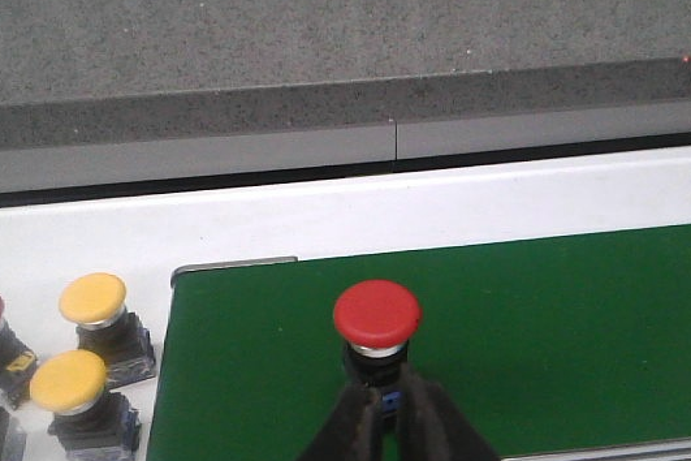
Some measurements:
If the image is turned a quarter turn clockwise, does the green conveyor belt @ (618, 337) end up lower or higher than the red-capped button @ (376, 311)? lower
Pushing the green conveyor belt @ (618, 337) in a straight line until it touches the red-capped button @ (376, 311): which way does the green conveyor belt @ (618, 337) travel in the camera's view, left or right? left
